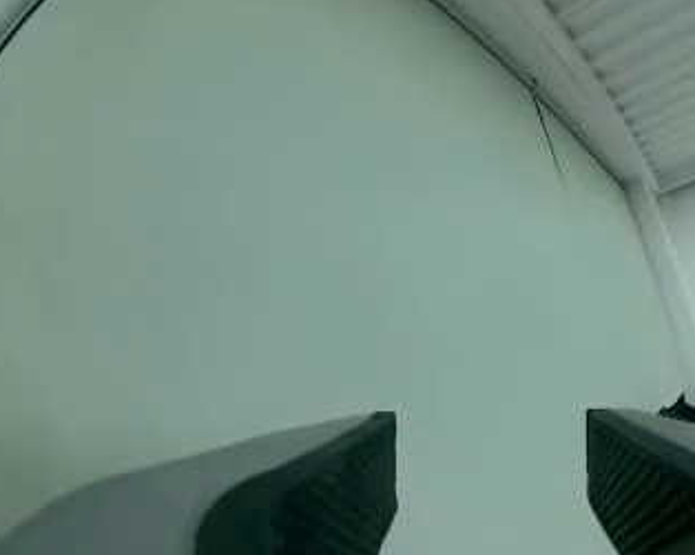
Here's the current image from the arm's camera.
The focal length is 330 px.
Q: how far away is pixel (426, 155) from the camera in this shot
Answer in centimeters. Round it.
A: approximately 77cm
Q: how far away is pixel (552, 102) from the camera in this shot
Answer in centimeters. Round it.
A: approximately 155cm
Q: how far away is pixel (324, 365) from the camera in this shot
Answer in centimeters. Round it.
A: approximately 49cm
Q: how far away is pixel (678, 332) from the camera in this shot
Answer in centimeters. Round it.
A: approximately 177cm
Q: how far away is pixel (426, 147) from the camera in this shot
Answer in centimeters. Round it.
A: approximately 78cm
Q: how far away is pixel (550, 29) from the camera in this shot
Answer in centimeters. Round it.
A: approximately 126cm
